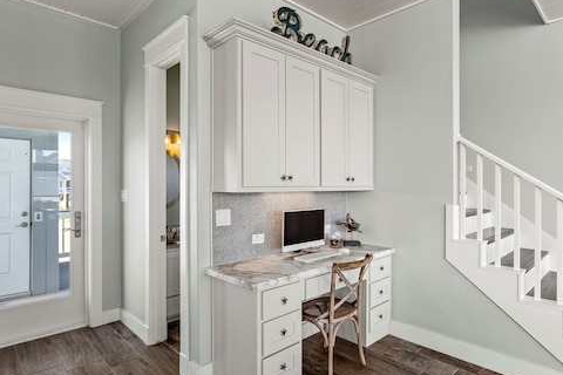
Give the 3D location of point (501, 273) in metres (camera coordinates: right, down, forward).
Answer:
(1.66, 0.65, 2.43)

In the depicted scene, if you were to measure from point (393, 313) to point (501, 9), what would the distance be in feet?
10.8

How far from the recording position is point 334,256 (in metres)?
2.84

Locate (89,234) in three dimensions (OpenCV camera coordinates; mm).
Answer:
(-1831, 467, 3571)

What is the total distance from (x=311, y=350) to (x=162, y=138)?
2.28m

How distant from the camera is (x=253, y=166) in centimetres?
249

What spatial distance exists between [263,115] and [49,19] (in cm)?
230

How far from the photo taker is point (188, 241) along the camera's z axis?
2.62 meters

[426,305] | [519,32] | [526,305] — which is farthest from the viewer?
[519,32]

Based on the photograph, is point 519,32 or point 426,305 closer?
point 426,305

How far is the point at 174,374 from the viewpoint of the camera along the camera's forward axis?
8.69ft

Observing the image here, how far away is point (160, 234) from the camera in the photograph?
324cm

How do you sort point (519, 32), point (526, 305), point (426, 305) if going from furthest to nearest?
1. point (519, 32)
2. point (426, 305)
3. point (526, 305)

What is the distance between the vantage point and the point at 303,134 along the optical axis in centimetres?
281

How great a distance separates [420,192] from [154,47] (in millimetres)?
2615

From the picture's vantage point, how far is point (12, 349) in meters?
3.16

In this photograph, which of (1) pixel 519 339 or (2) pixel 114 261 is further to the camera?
(2) pixel 114 261

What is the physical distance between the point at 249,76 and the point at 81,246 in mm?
2481

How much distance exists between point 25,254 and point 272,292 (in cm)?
249

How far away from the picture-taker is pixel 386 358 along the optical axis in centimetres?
272

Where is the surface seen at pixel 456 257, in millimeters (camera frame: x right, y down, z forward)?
(1441, 573, 2696)

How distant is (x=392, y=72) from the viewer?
3258mm

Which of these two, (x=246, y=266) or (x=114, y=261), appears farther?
(x=114, y=261)
